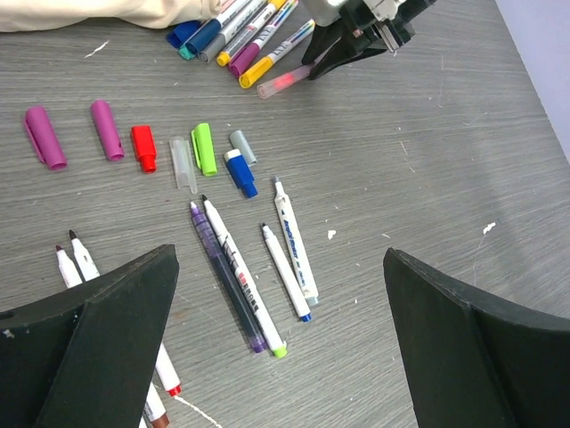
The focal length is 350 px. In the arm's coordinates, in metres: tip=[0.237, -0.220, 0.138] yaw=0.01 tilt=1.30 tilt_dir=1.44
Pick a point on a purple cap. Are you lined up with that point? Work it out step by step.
Purple cap: pixel (38, 127)
Spot straight below the gripper: (204, 294)
Error right in the picture ≈ -0.122 m
Error up in the picture ≈ 0.095 m
Picture right, in the arm's axes = (cos(yaw), sin(yaw)) = (cos(0.01), sin(0.01)) = (1.000, 0.010)
Picture up, in the arm's axes = (-sin(yaw), cos(yaw)) = (-0.010, 1.000)
Move = error right × picture right + error up × picture up = -0.122 × (1.000, 0.010) + 0.095 × (-0.010, 1.000) = (-0.123, 0.094) m
Goal = tip + move = (0.237, -0.220) + (-0.123, 0.094) = (0.114, -0.126) m
Length of the move = √((-0.123)² + 0.094²) = 0.155 m
Lined up (within 0.02 m)? 0.155 ≥ 0.02, so no
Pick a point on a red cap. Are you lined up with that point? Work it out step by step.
Red cap: pixel (145, 149)
Spot straight below the gripper: (204, 294)
Error right in the picture ≈ -0.056 m
Error up in the picture ≈ 0.097 m
Picture right, in the arm's axes = (cos(yaw), sin(yaw)) = (cos(0.01), sin(0.01)) = (1.000, 0.010)
Picture up, in the arm's axes = (-sin(yaw), cos(yaw)) = (-0.010, 1.000)
Move = error right × picture right + error up × picture up = -0.056 × (1.000, 0.010) + 0.097 × (-0.010, 1.000) = (-0.057, 0.096) m
Goal = tip + move = (0.237, -0.220) + (-0.057, 0.096) = (0.180, -0.124) m
Length of the move = √((-0.057)² + 0.096²) = 0.112 m
Lined up (within 0.02 m)? 0.112 ≥ 0.02, so no
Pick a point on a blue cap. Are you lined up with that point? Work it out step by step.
Blue cap: pixel (242, 176)
Spot straight below the gripper: (204, 294)
Error right in the picture ≈ 0.019 m
Error up in the picture ≈ 0.093 m
Picture right, in the arm's axes = (cos(yaw), sin(yaw)) = (cos(0.01), sin(0.01)) = (1.000, 0.010)
Picture up, in the arm's axes = (-sin(yaw), cos(yaw)) = (-0.010, 1.000)
Move = error right × picture right + error up × picture up = 0.019 × (1.000, 0.010) + 0.093 × (-0.010, 1.000) = (0.018, 0.093) m
Goal = tip + move = (0.237, -0.220) + (0.018, 0.093) = (0.255, -0.127) m
Length of the move = √(0.018² + 0.093²) = 0.095 m
Lined up (within 0.02 m)? 0.095 ≥ 0.02, so no
